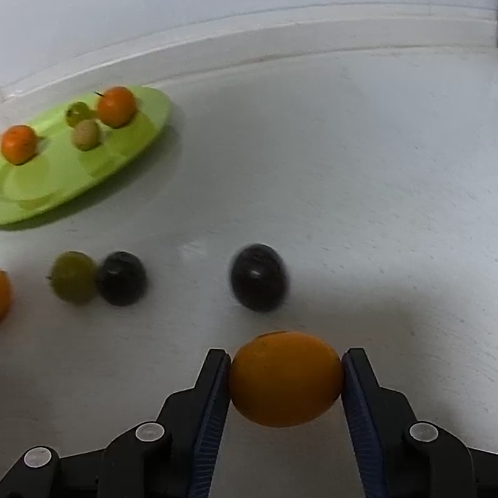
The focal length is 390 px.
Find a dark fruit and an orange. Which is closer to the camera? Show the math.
Dark fruit: at (257, 269), depth ≈ 16.9 cm
Orange: at (285, 377), depth ≈ 10.2 cm
Comparison: 10.2 < 16.9
Closer: orange
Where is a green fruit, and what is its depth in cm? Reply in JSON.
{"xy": [72, 272], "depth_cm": 18.1}
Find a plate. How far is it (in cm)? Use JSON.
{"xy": [3, 193], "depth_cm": 27.5}
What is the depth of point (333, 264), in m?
0.199
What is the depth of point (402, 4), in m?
0.422
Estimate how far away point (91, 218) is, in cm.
24.4
